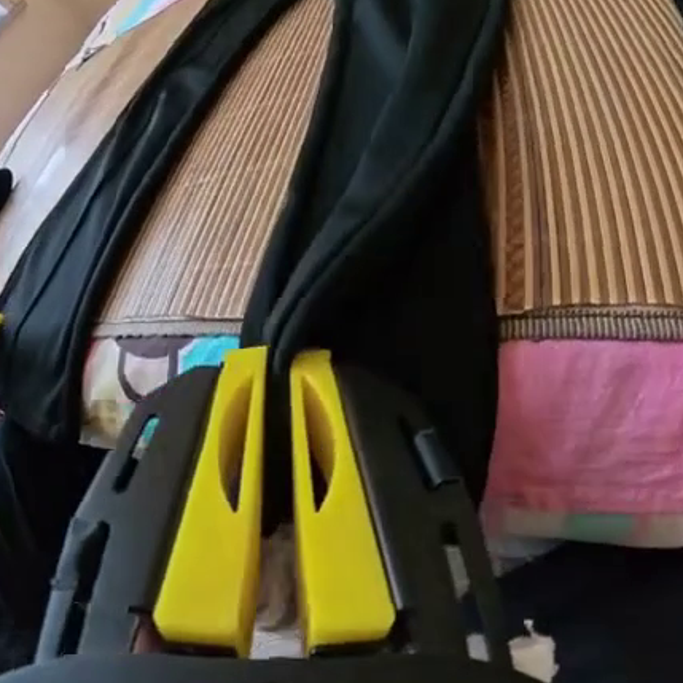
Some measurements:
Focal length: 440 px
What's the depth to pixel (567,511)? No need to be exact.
Approx. 193 millimeters.
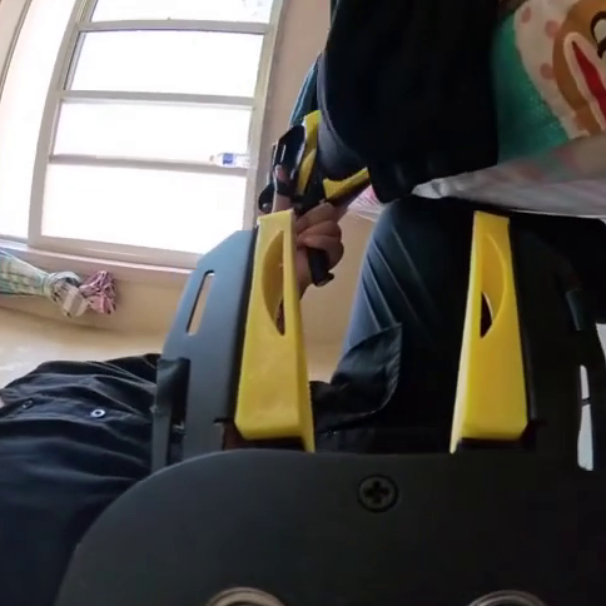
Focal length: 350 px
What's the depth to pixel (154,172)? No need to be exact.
Approx. 1899 millimeters.
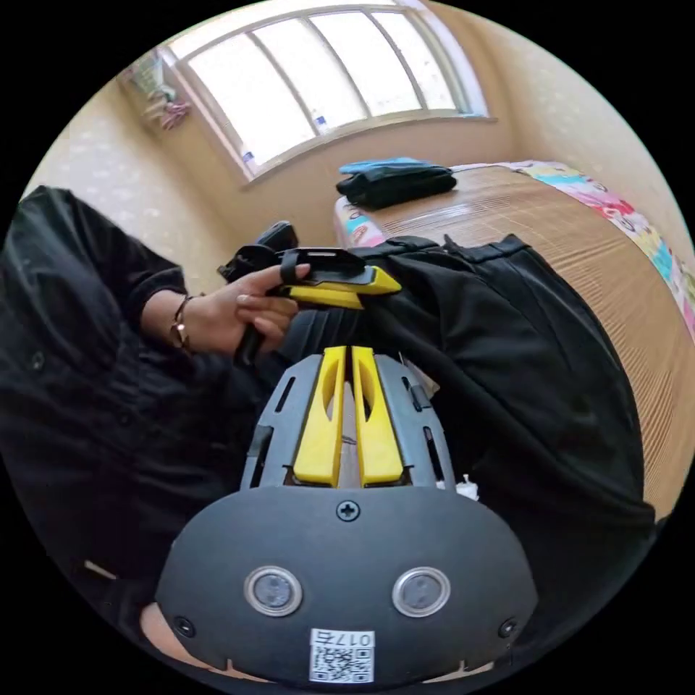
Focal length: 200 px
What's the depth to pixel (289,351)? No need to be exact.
Approx. 373 millimeters.
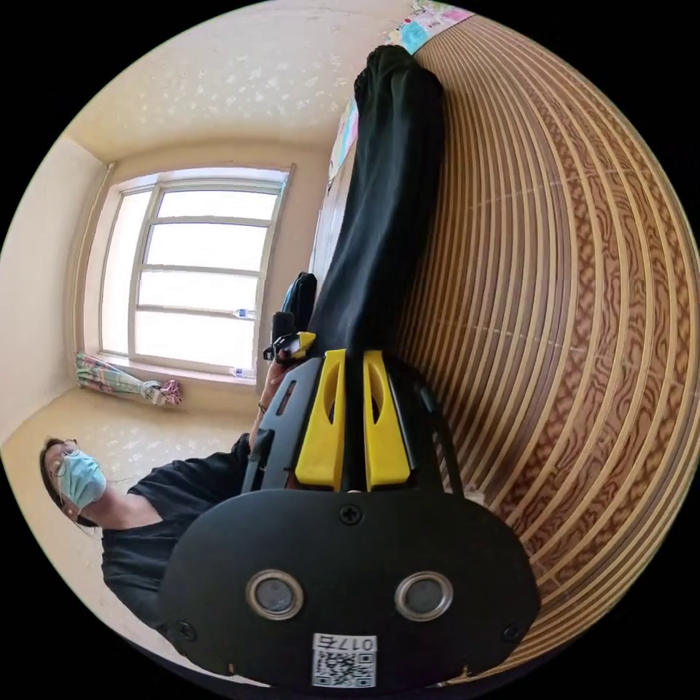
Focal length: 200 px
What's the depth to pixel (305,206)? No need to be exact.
Approx. 1413 millimeters.
